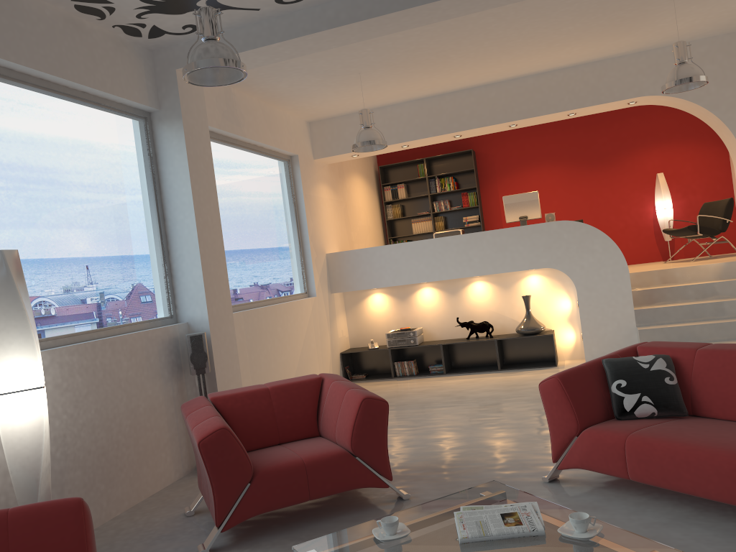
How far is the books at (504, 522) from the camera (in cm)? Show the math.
Endpoints: (455, 526), (541, 517)
Real size ≈ 36.6 cm
Size in the image = √((541 − 455)² + (526 − 517)²) = 86 px
Focal length ≈ 640 px
Depth = focal length × real size ÷ size in the image = 640 × 36.6 ÷ 86 = 272.4 cm
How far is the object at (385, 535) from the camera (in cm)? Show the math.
Endpoints: (372, 534), (406, 526)
Real size ≈ 15.0 cm
Size in the image = √((406 − 372)² + (534 − 526)²) = 35 px
Depth = focal length × real size ÷ size in the image = 640 × 15.0 ÷ 35 = 274.3 cm
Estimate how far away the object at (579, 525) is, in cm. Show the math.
Endpoints: (558, 528), (602, 528)
Real size ≈ 17.4 cm
Size in the image = 602 − 558 = 44 px
Depth = focal length × real size ÷ size in the image = 640 × 17.4 ÷ 44 = 253.1 cm
